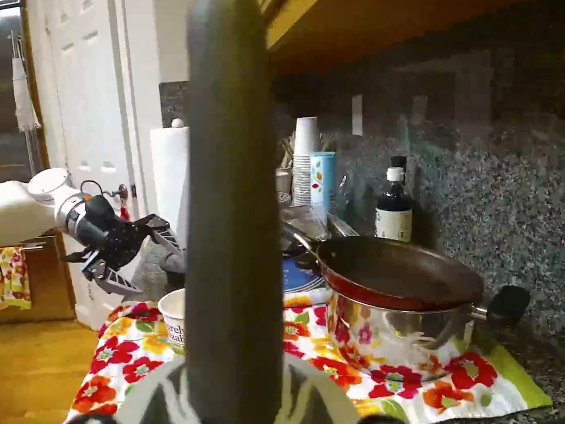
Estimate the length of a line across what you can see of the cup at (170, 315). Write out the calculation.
Actual span ≈ 6.9 cm
Endpoints: (170, 343), (171, 291)
Span in pixels = √((171 - 170)² + (343 - 291)²) = 52 px
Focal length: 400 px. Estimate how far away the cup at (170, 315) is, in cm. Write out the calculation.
Depth = focal length · actual span / span in pixels = 400 · 6.9 / 52 = 53.1 cm
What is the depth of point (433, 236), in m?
0.774
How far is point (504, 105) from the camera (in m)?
0.533
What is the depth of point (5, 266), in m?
2.297
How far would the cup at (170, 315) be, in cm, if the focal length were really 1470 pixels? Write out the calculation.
Depth = focal length · actual span / span in pixels = 1470 · 6.9 / 52 = 195.1 cm
